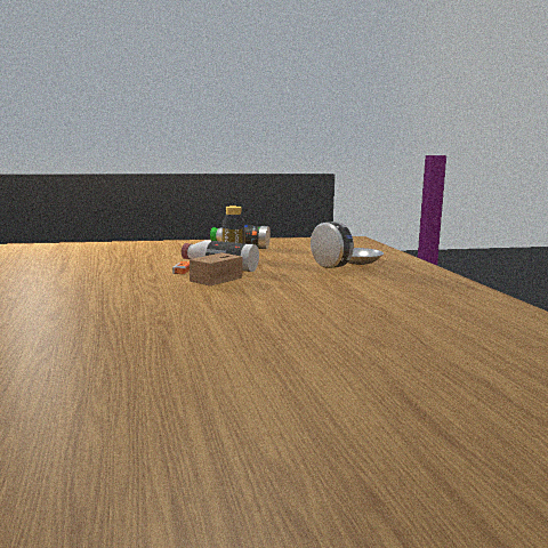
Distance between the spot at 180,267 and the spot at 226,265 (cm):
10 cm
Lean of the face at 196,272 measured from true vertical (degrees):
0°
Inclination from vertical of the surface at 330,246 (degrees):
0°
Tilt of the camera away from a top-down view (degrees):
77°
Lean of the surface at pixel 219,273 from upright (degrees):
0°
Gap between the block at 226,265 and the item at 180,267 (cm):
4 cm
